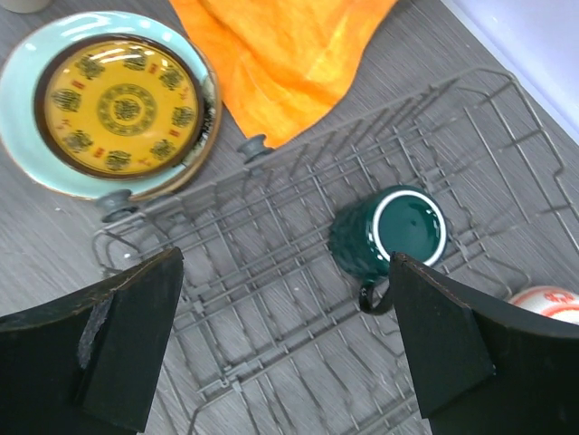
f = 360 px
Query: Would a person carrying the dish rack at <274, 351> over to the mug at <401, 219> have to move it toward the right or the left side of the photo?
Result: Right.
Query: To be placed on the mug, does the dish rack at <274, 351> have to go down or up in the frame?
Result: Up.
